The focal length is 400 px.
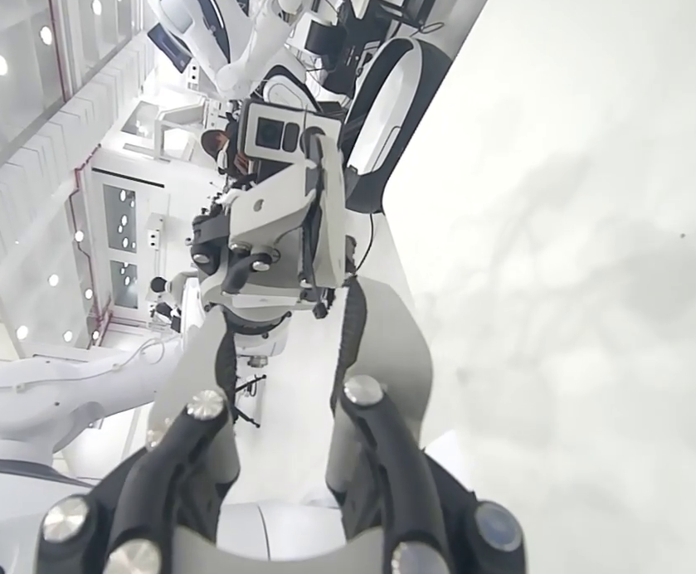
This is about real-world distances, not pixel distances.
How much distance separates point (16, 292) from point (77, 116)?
96.94 inches

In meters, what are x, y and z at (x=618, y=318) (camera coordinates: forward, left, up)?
(0.232, -0.147, -0.019)

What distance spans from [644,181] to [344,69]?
2.666 metres

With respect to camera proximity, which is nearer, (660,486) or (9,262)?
(660,486)

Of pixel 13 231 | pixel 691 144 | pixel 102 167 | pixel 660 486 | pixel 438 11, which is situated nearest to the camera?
pixel 660 486

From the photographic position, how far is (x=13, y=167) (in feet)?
12.677

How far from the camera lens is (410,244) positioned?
1.493ft

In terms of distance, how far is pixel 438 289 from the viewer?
38.6 cm

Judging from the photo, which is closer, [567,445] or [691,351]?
[691,351]

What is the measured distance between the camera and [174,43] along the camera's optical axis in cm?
136.3

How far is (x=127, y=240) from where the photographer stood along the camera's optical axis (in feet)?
17.043

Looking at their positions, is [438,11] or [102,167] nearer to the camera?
[438,11]

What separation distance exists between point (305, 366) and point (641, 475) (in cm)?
271.4

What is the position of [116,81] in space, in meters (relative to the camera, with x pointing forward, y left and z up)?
(5.075, 3.282, 2.920)

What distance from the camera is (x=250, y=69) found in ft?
4.095

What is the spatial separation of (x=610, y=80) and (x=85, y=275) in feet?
21.207

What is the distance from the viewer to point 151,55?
5.538 meters

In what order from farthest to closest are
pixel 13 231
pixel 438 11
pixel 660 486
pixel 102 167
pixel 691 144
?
pixel 102 167 > pixel 13 231 > pixel 438 11 > pixel 691 144 > pixel 660 486

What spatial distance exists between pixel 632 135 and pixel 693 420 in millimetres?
159

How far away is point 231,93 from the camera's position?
1273mm

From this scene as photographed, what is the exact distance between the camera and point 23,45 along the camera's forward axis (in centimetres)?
397.5

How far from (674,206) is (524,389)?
0.421ft

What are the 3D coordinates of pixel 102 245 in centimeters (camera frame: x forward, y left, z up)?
(513.4, 365.2, 62.5)
